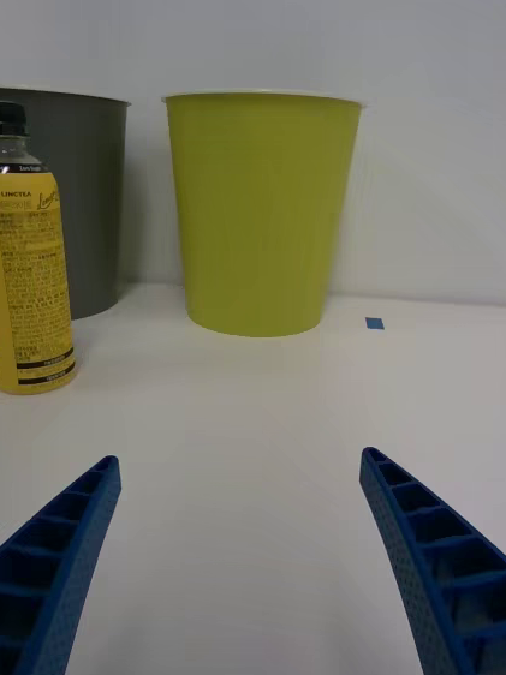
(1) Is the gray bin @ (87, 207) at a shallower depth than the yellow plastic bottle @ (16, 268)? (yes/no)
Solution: No.
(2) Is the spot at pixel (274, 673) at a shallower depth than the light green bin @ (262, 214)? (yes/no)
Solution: Yes.
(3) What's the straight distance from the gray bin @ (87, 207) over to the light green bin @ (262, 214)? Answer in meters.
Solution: My estimate is 0.185 meters.
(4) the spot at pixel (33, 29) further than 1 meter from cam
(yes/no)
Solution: No.
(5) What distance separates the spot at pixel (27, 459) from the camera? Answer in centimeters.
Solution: 28.7 centimeters.
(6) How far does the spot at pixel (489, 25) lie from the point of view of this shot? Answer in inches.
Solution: About 20.1 inches.
